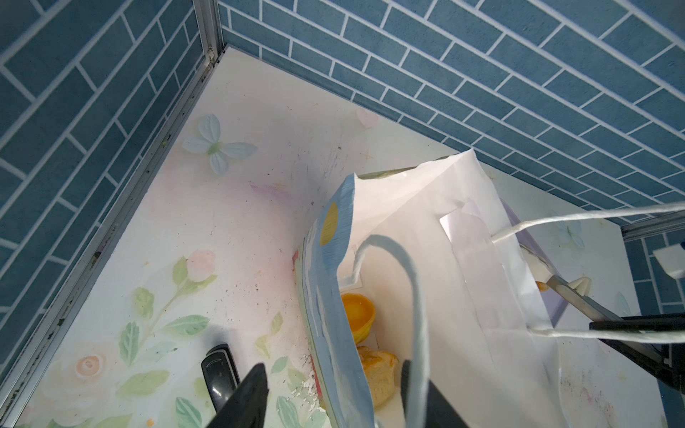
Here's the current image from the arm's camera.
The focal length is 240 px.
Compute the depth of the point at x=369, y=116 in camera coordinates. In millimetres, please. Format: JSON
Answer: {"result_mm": 549}
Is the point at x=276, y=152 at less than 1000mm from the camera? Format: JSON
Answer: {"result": true}
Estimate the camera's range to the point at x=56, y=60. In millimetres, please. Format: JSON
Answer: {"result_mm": 253}
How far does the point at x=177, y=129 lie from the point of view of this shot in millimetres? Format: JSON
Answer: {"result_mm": 421}
